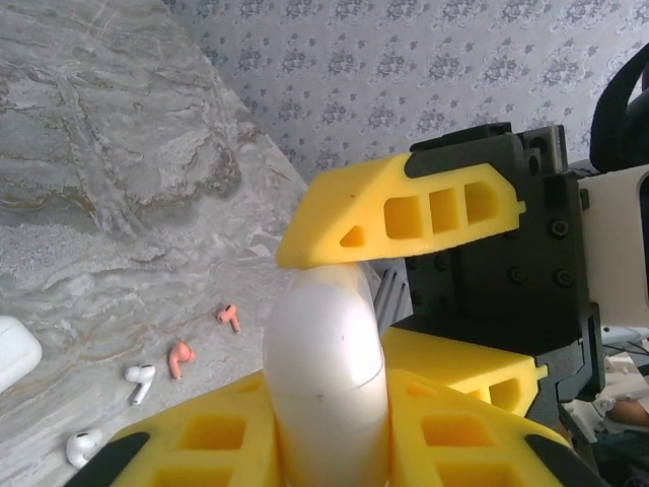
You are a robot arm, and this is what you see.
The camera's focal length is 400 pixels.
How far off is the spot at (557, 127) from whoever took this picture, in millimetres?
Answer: Close to 130 millimetres.
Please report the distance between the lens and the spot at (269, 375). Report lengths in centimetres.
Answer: Somewhere near 6.7 centimetres.
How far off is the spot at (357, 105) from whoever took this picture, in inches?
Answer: 27.9 inches from the camera.
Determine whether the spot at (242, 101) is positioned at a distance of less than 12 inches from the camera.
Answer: No
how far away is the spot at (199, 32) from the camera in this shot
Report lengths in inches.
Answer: Around 28.9 inches.
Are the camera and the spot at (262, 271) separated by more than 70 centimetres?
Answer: No
